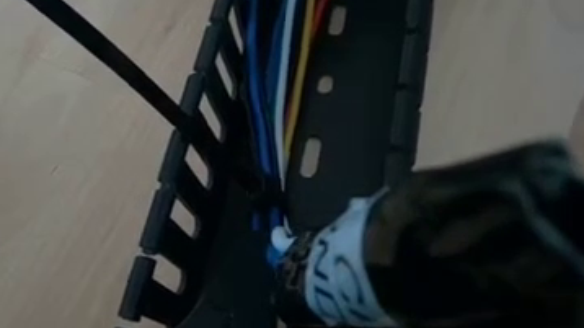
What's the range from the camera to point x=278, y=116?
=> 14.6 cm
What's the range from the camera to point x=85, y=283?
=> 14.8 cm
What's the range from the camera to point x=44, y=159?
=> 16.7 cm
